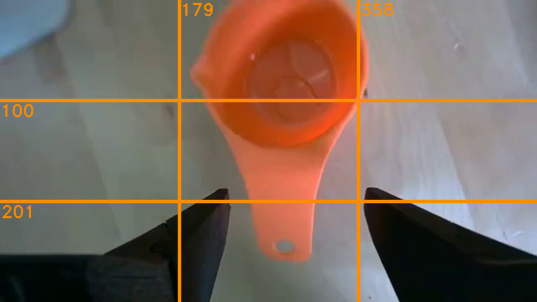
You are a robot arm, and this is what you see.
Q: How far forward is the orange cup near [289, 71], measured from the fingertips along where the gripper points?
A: 6.6 centimetres
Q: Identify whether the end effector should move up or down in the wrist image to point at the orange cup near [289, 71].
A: up
